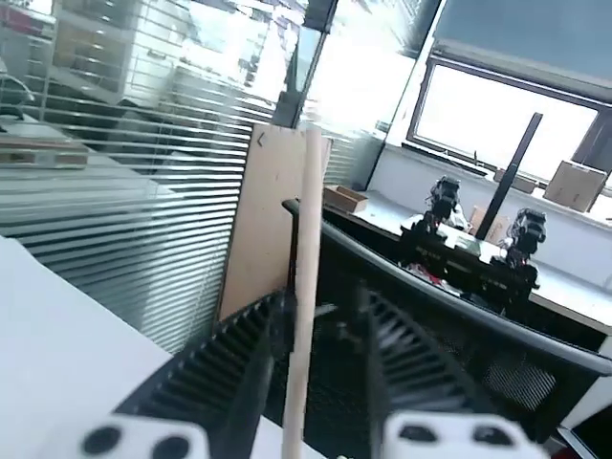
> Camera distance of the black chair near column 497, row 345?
518 mm
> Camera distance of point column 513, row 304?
1180 mm
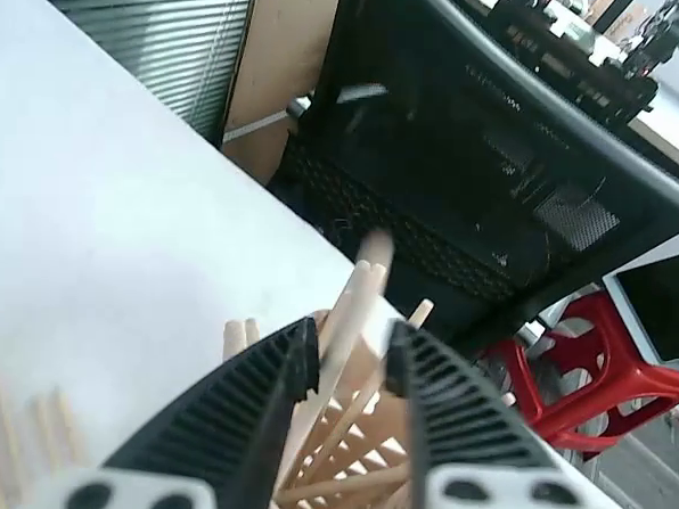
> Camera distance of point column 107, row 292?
348 mm
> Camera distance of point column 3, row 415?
279 mm
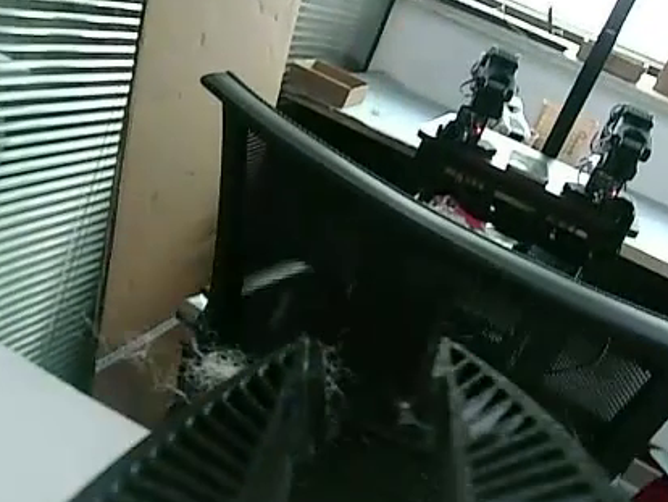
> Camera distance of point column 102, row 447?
468 mm
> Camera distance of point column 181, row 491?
94 mm
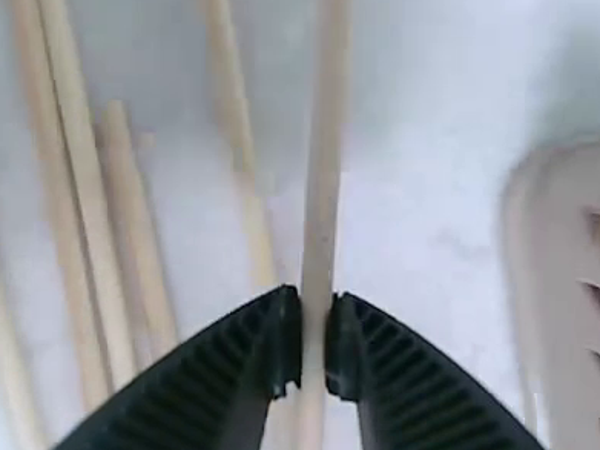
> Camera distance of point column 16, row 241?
150 mm
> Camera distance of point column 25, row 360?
155 mm
